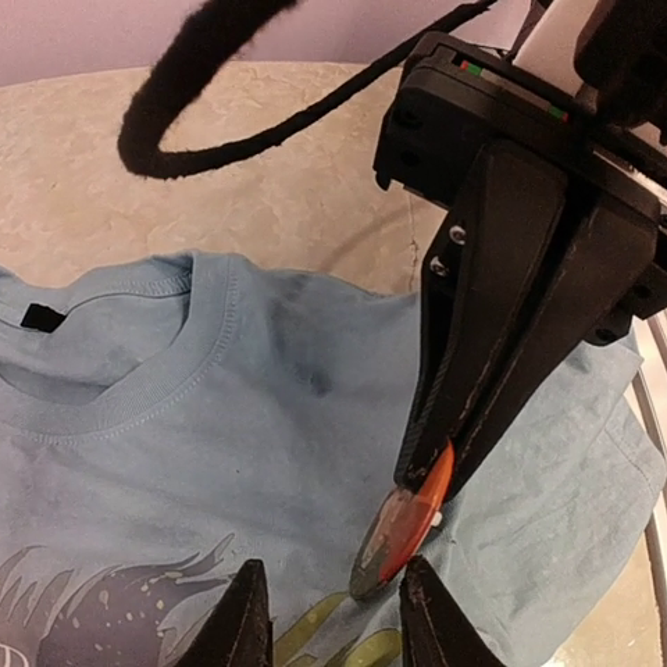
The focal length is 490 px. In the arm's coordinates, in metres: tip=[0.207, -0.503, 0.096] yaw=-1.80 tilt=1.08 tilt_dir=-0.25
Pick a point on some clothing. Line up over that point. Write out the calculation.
Clothing: at (84, 475)
Where the gripper would land: (325, 603)
Error right in the image: about -0.100 m
Error up in the image: about 0.045 m
Image right, in the arm's axes = (cos(yaw), sin(yaw)) = (cos(-1.80), sin(-1.80)) = (-0.227, -0.974)
Image up, in the arm's axes = (-sin(yaw), cos(yaw)) = (0.974, -0.227)
Move = error right * image right + error up * image up = -0.100 * (-0.227, -0.974) + 0.045 * (0.974, -0.227) = (0.067, 0.087) m
Goal = tip + move = (0.207, -0.503) + (0.067, 0.087) = (0.274, -0.416) m
Distance to move = sqrt(0.067^2 + 0.087^2) = 0.110 m
Lined up already (within 0.02 m)? 0.110 >= 0.02, so no
